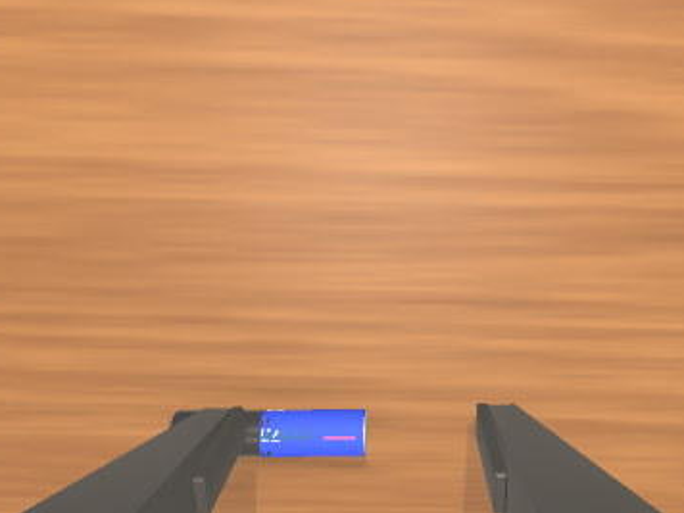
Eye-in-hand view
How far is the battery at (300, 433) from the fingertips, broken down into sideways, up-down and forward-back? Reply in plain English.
1.3 centimeters to the left, 0.3 centimeters down and 0.0 centimeters forward to get there.

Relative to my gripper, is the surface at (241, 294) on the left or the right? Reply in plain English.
The surface at (241, 294)? left.

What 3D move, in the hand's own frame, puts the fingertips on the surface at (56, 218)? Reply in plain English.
6.5 centimeters to the left, 4.3 centimeters up and 1.0 centimeters forward in the hand's frame.

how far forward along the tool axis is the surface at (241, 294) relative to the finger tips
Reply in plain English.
Around 1.0 centimeters forward.

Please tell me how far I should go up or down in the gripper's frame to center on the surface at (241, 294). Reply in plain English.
Moving 2.6 centimeters up aligns it.

